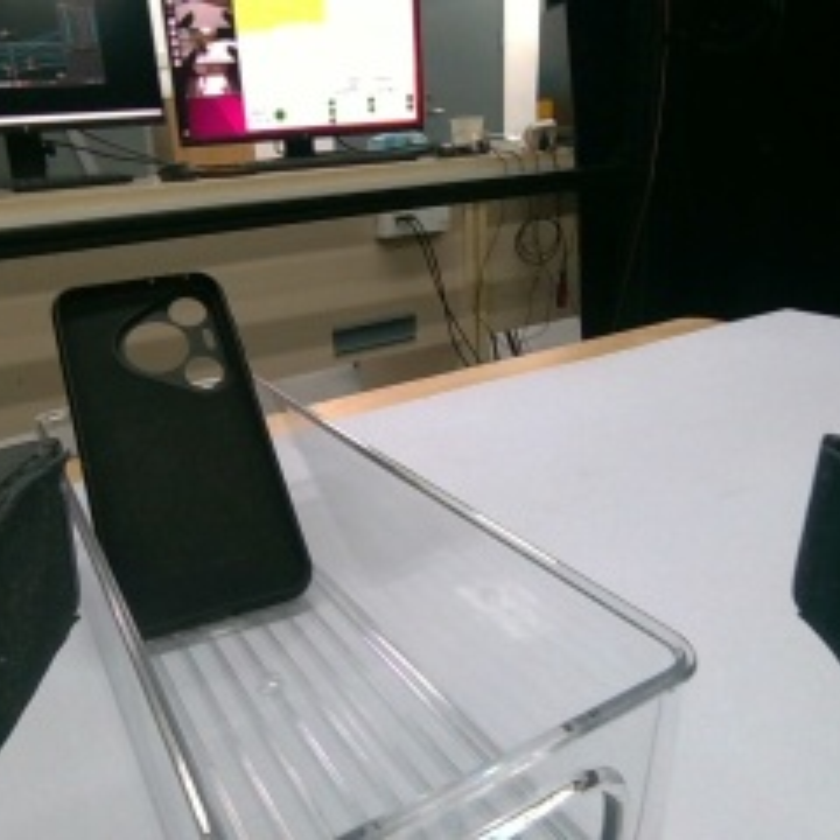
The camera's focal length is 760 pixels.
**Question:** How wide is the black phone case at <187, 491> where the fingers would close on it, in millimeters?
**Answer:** roughly 75 millimeters

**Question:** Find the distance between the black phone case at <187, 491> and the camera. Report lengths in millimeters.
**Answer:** roughly 310 millimeters

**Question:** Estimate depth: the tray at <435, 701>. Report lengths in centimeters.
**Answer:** roughly 24.3 centimeters

